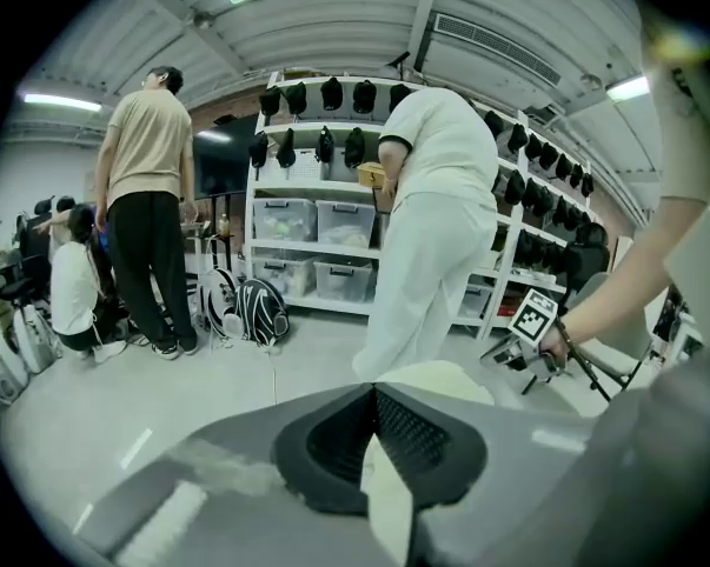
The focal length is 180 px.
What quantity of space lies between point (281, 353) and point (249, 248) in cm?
80.8

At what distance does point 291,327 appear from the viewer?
48.07 inches

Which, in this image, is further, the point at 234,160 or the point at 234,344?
the point at 234,160

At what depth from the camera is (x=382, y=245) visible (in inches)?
46.87

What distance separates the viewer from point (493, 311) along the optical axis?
120.0cm

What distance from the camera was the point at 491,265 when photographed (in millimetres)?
1127

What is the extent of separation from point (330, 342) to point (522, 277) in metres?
1.581

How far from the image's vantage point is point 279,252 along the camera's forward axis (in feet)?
4.245

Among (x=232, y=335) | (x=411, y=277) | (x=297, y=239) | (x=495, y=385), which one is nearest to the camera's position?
(x=411, y=277)

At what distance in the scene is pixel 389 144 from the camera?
1.615 feet

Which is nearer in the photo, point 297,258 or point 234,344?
point 234,344

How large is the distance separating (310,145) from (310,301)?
48.96 inches

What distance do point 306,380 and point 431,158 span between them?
105.5 centimetres

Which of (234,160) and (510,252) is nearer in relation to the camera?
(510,252)

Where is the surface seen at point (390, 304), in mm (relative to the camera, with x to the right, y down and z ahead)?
(117, 68, 576)

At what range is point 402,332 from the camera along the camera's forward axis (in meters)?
0.594

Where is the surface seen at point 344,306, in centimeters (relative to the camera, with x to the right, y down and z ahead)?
(-7.9, 17.0, 130.8)

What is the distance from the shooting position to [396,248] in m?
0.535

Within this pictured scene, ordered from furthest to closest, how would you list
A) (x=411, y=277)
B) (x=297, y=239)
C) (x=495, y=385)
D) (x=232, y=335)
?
(x=297, y=239), (x=232, y=335), (x=495, y=385), (x=411, y=277)

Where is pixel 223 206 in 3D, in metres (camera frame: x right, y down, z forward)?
(-1.349, -0.795, 1.545)

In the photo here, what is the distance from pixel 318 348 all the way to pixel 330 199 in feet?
3.513

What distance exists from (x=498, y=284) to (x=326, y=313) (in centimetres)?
140.6

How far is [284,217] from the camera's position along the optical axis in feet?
3.887
